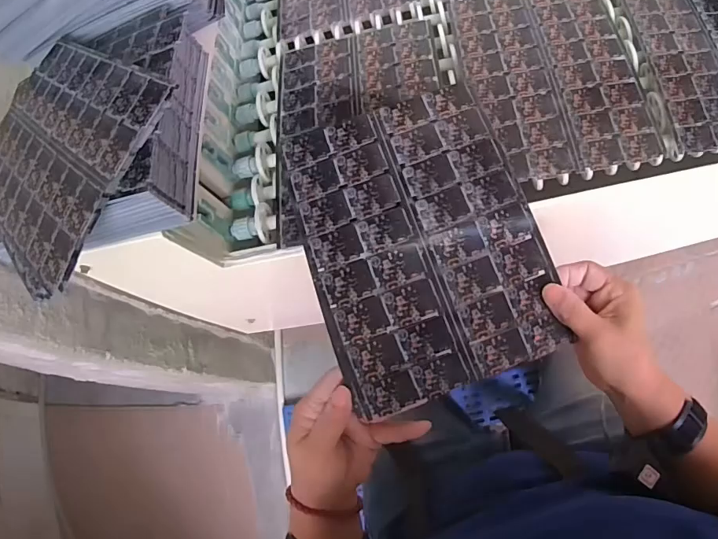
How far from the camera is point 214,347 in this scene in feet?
3.68

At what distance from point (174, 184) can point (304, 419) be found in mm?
200

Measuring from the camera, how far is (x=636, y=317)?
0.32 meters

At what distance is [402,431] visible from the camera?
1.185 ft

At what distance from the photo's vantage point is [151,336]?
0.89m

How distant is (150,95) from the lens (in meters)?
0.31

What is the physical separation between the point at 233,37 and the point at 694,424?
0.64m

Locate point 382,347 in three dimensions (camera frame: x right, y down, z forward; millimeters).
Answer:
(17, 58, 356)

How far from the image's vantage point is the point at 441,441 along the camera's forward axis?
1.873ft

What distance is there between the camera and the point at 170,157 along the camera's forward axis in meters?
0.34

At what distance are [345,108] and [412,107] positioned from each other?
4.08 inches

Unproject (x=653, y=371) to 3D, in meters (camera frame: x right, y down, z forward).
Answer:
(0.212, 0.083, 0.303)

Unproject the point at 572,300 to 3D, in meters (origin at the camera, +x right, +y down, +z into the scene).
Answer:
(0.154, 0.025, 0.328)

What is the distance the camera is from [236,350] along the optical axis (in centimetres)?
122.1

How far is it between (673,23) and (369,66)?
333mm

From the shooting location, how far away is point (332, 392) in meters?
0.36
